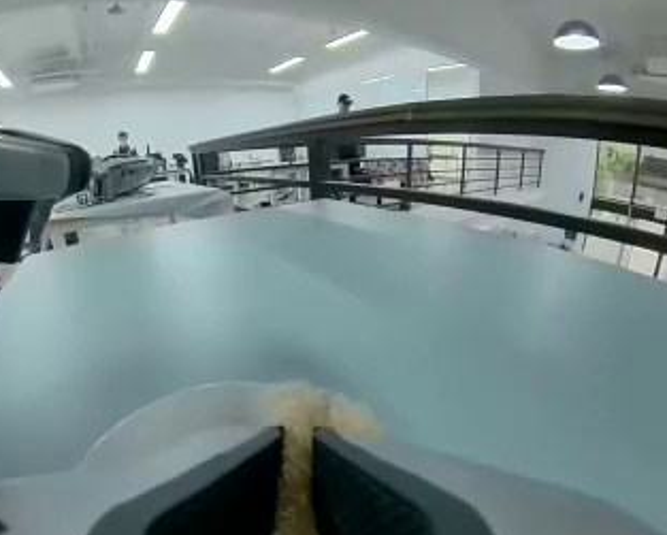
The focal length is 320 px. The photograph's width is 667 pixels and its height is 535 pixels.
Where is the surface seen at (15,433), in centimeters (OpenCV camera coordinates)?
(-21.1, 11.4, 14.1)

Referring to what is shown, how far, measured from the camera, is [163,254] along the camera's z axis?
491 millimetres

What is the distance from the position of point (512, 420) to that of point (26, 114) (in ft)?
24.735

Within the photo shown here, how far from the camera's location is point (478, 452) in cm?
16.3

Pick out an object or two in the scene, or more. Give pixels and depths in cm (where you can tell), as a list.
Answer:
- white plate (133, 448): 14.0 cm
- dark railing (631, 133)

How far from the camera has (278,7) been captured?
7.411ft

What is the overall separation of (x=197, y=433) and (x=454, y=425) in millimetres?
154

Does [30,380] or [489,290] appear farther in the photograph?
[489,290]

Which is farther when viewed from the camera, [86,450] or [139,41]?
[139,41]

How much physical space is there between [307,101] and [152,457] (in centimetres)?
714.6

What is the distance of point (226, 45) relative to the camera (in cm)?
507.9

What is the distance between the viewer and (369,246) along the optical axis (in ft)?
1.706

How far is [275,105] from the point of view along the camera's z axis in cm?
628.0

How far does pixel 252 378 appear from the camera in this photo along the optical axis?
22.3 centimetres

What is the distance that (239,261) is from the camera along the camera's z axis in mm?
460

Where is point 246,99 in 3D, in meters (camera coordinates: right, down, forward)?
(-1.828, -3.658, 6.294)

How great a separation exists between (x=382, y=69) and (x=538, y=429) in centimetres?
655.8

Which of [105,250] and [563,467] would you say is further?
[105,250]
